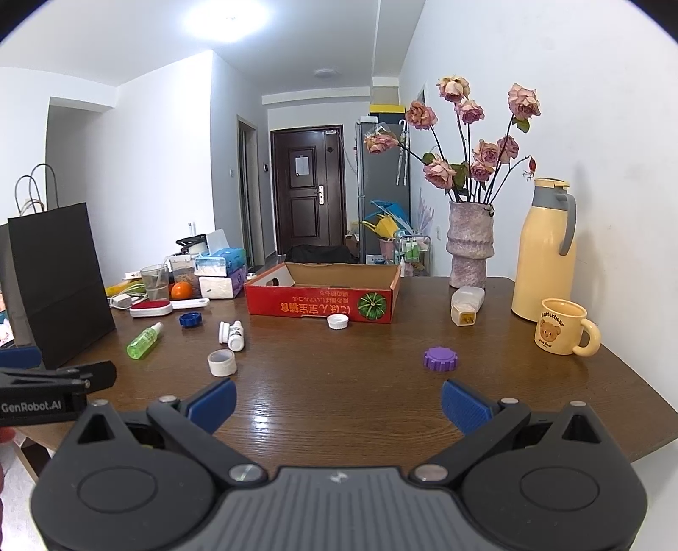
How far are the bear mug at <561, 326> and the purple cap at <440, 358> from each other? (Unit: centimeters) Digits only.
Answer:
23.8
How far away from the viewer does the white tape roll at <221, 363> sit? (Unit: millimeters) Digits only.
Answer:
462
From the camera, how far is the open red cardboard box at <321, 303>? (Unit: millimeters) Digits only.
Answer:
660
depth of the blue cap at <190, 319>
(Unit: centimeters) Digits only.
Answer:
64.7
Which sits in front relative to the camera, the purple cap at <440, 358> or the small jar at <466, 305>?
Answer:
purple cap
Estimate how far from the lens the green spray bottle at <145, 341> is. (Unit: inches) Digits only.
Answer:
21.2
